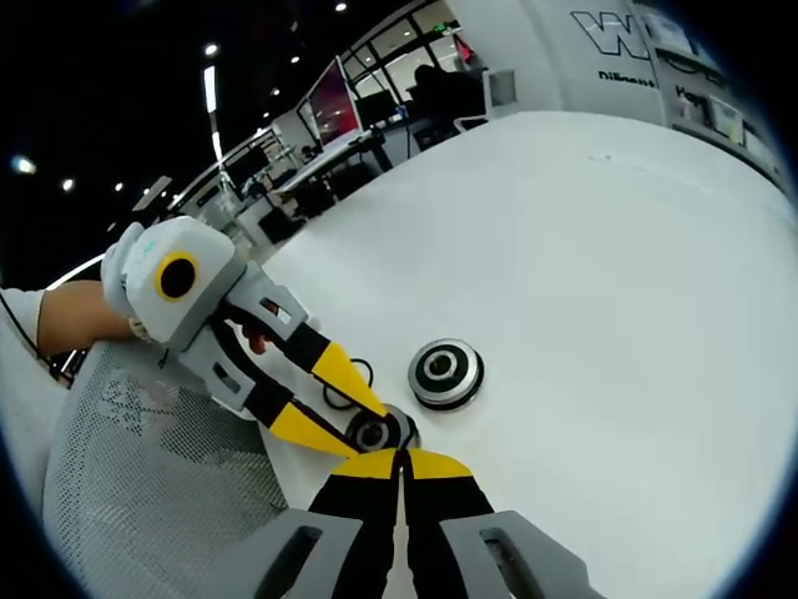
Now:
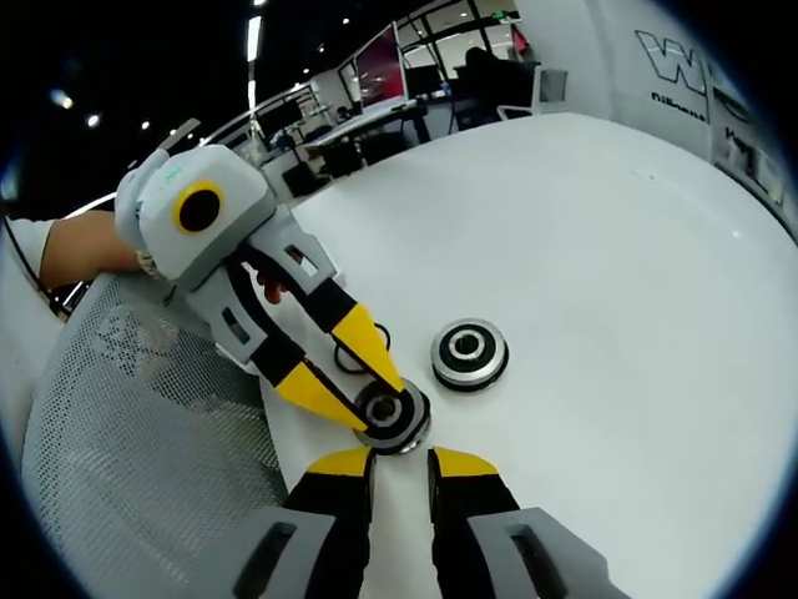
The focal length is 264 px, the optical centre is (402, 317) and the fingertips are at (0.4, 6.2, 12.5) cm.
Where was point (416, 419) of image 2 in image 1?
[403, 439]
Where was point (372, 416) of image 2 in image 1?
[362, 443]
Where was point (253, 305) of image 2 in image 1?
[240, 357]
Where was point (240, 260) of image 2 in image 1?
[222, 317]
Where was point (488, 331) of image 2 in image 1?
[459, 348]
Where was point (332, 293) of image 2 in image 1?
[307, 336]
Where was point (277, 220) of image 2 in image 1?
[249, 276]
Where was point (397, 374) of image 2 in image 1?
[378, 401]
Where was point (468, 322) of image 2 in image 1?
[439, 343]
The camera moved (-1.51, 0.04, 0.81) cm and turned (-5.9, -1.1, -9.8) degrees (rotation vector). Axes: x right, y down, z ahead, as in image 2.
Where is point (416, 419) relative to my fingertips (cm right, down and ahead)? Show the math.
Match in image 1: (403, 439)
Lens distortion: too large to triangulate
Depth by eye ≈ 12.8 cm
Right of the camera ≈ 0.7 cm
Down from the camera ≈ 5.2 cm
Offset = (right, down, depth) − fingertips = (0.7, 5.2, 12.8) − (0.4, 6.2, 12.5) = (0.3, -1.0, 0.3) cm
Would closing now pinch that exact spot? yes
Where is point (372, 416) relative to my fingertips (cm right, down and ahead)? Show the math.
Match in image 1: (362, 443)
Lens distortion: too large to triangulate
Depth by eye ≈ 13.2 cm
Right of the camera ≈ -1.6 cm
Down from the camera ≈ 5.2 cm
Offset = (right, down, depth) − fingertips = (-1.6, 5.2, 13.2) − (0.4, 6.2, 12.5) = (-2.0, -1.0, 0.7) cm
Would closing now pinch that exact spot? maybe
